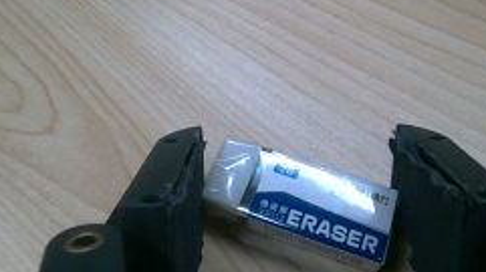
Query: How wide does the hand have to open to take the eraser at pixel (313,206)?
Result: 1.5 cm
